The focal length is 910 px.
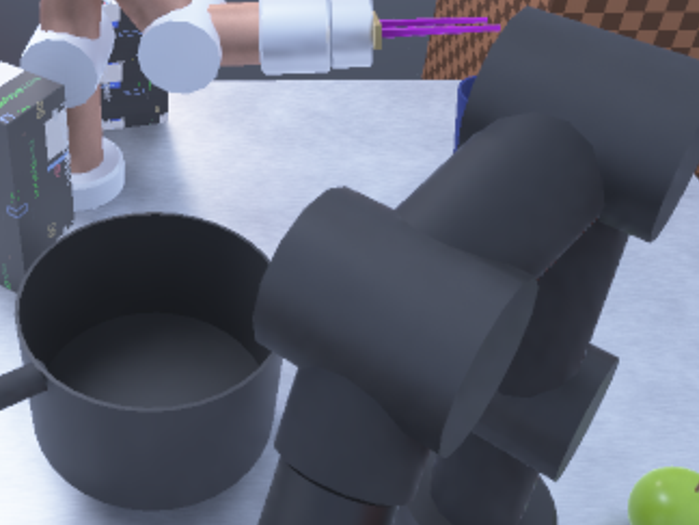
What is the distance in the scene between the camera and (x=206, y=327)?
79.5cm

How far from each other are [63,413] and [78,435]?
0.062ft

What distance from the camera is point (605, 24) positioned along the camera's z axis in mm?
1595

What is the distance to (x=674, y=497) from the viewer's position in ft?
2.218

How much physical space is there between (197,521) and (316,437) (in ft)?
1.035

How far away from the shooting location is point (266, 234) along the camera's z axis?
35.49 inches

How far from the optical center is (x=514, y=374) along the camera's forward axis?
54.5cm

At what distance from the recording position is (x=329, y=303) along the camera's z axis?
374 millimetres

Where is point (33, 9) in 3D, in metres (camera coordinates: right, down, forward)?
(-0.979, -0.783, 2.653)

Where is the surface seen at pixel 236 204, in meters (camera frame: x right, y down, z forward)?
(-0.116, -0.059, 0.930)

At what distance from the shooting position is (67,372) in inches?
28.98

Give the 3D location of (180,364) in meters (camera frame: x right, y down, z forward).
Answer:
(-0.142, 0.085, 0.761)

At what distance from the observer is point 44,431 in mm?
650

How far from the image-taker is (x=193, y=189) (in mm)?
939
